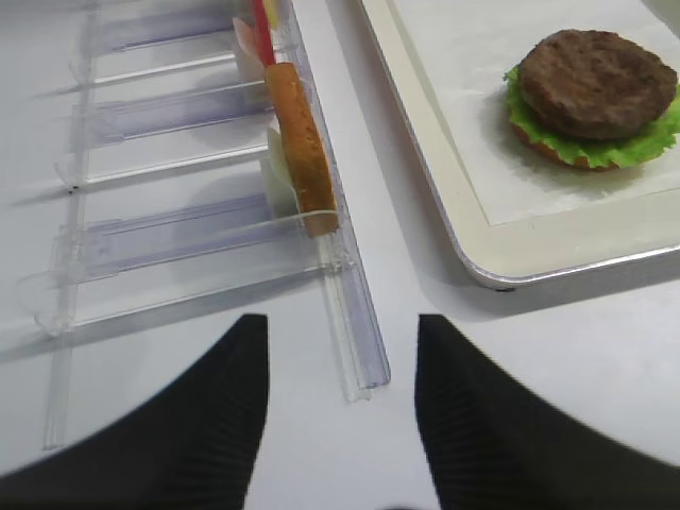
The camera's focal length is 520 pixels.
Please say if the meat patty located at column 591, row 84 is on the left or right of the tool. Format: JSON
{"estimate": "right"}
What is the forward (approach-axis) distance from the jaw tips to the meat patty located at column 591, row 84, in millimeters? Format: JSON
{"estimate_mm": 239}
